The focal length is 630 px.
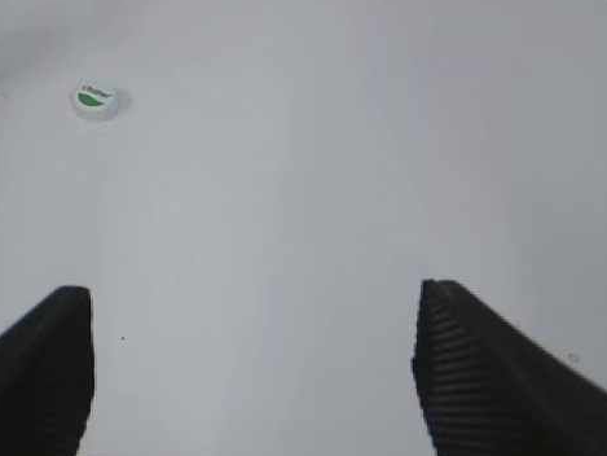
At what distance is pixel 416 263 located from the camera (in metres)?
0.415

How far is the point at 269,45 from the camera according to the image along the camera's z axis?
51.6 centimetres

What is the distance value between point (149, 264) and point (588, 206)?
30.3 cm

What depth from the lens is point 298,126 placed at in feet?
1.543

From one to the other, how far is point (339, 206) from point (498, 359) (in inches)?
13.47

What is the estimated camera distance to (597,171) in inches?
18.73

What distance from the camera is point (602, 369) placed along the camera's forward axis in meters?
0.388

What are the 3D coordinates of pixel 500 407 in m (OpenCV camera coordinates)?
(0.027, 0.024, 0.090)

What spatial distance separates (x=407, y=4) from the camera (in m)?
0.564

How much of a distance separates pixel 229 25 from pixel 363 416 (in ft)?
1.098

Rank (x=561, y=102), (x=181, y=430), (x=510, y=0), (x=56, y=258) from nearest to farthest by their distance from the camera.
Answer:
(x=181, y=430), (x=56, y=258), (x=561, y=102), (x=510, y=0)

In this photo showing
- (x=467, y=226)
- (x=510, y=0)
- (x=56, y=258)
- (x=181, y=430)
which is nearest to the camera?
(x=181, y=430)

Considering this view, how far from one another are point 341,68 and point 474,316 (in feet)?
1.411

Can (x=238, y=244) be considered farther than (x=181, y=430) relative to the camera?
Yes

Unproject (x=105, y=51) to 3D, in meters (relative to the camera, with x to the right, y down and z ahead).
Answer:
(-0.157, -0.141, 0.493)

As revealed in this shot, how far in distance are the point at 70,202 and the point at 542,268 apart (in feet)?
1.018

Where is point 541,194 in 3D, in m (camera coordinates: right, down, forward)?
(0.166, -0.024, 0.458)

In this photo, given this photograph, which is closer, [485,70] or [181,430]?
[181,430]

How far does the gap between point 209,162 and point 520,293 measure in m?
0.222

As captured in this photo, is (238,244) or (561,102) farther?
(561,102)

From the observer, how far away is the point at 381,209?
1.431 ft

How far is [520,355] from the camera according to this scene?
0.094 m

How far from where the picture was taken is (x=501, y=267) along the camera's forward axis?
0.420 metres
